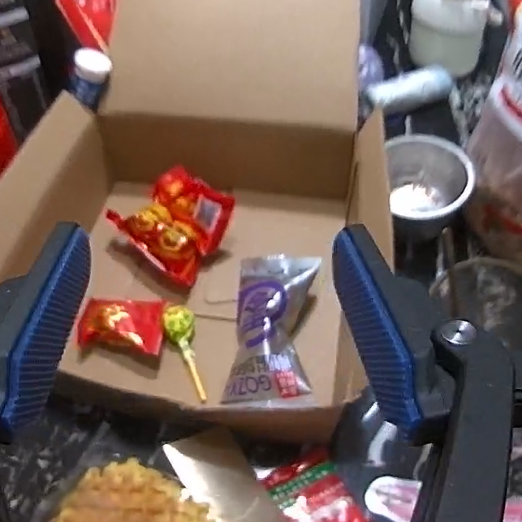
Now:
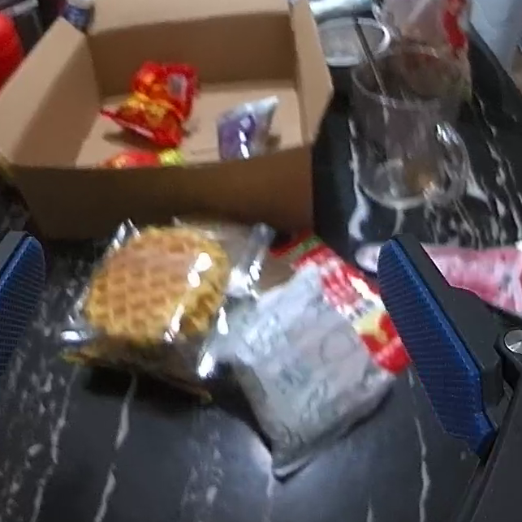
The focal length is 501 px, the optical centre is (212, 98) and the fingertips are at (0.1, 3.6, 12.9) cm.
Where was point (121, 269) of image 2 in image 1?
[90, 509]
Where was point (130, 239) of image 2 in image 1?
[106, 468]
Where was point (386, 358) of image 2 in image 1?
out of view
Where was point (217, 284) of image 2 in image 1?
out of view
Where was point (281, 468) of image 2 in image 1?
out of view
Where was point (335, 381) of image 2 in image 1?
out of view
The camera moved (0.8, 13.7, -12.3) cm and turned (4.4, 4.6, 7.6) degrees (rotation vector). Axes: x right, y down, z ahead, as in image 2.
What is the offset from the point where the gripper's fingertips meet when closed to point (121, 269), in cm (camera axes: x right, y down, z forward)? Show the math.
Match in image 1: (90, 509)
Lens distortion: too large to triangulate
Estimated depth: about 29.4 cm
Right of the camera: about -5.6 cm
Down from the camera: about 10.6 cm
Offset = (right, down, depth) - fingertips = (-5.6, 10.6, 29.4) - (0.1, 3.6, 12.9) = (-5.7, 7.0, 16.5) cm
Between the fingers? no
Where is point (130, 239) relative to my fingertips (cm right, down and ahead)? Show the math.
Match in image 1: (106, 468)
Lens distortion: too large to triangulate
Estimated depth: about 31.7 cm
Right of the camera: about -5.4 cm
Down from the camera: about 9.3 cm
Offset = (right, down, depth) - fingertips = (-5.4, 9.3, 31.7) - (0.1, 3.6, 12.9) = (-5.5, 5.7, 18.8) cm
Between the fingers? no
